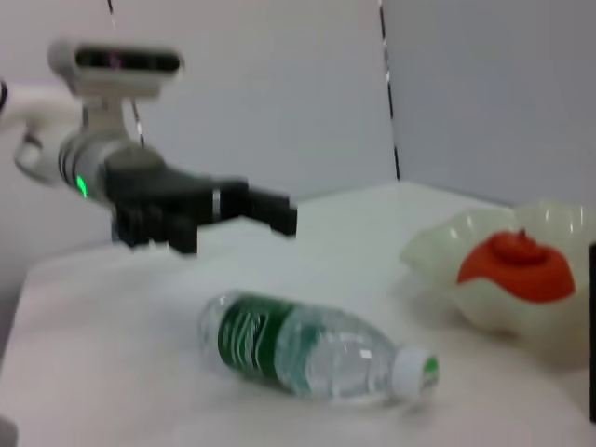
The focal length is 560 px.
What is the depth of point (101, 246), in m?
0.84
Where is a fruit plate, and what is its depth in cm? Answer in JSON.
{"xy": [439, 251], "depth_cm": 50.8}
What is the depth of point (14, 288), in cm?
78.9
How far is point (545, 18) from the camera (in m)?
0.61
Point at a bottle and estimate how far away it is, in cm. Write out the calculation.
Pixel: (313, 348)
Edges: (310, 398), (326, 307)
Apparent span = √((326 - 310)² + (398 - 307)²) = 92 px
Real span ≈ 6.1 cm
Depth = focal length × real span / apparent span = 560 × 6.1 / 92 = 37.1 cm
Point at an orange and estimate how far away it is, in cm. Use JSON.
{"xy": [515, 264], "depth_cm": 43.0}
